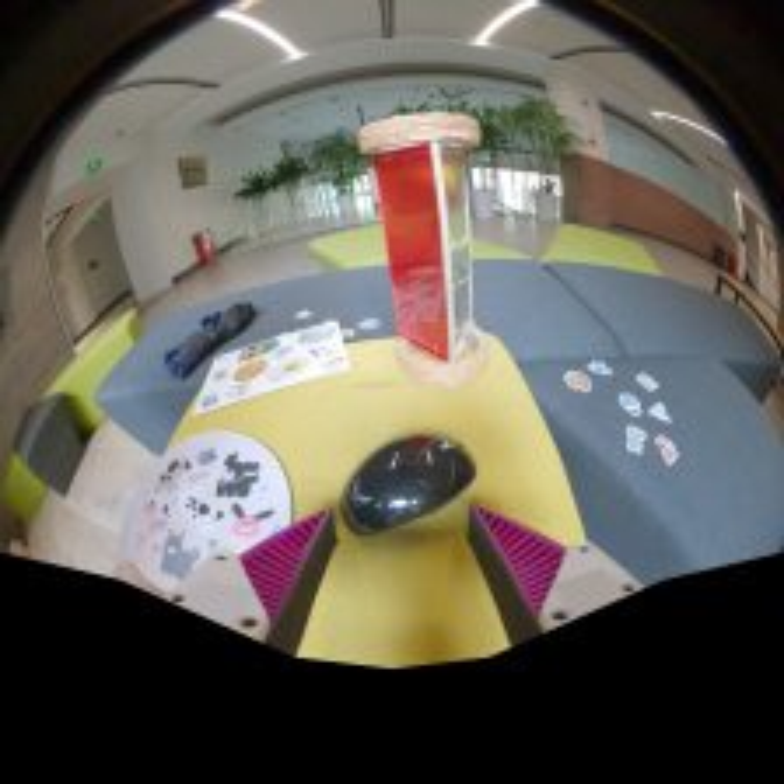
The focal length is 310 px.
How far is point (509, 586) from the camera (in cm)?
8.4
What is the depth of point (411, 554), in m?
0.184
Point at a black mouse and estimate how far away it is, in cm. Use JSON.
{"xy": [411, 477], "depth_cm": 19.1}
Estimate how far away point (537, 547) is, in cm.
10.0
